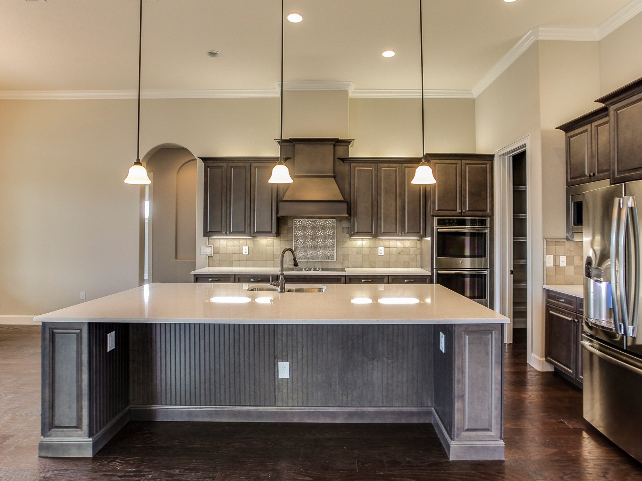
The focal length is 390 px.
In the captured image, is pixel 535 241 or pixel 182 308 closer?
pixel 182 308

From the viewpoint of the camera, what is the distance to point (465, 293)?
485 cm

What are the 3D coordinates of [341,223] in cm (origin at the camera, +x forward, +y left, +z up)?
(548, -29, 25)

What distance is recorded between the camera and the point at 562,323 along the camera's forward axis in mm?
3498

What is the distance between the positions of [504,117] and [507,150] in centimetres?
43

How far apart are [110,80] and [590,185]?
5.67 metres

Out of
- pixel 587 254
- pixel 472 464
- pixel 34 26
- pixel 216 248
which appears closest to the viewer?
pixel 472 464

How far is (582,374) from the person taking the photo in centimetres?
300

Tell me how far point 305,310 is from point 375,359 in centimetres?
75

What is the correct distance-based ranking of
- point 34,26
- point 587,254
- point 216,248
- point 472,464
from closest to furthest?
point 472,464, point 587,254, point 34,26, point 216,248

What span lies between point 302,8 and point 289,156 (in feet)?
6.26

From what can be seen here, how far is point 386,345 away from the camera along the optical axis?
106 inches

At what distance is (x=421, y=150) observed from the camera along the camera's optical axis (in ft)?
18.1

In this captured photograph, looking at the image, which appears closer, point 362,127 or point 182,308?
point 182,308

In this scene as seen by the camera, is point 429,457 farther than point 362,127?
No

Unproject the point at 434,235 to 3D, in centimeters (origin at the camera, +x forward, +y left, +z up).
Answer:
(495, -144, 6)

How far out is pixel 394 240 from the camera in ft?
17.9

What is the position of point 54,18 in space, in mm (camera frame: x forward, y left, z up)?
(3689, 2571, 2137)

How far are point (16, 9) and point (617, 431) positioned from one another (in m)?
5.77

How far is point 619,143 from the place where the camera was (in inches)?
108

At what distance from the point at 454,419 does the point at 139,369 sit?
2109 mm

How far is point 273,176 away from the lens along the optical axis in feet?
9.99

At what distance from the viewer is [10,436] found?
2491 mm
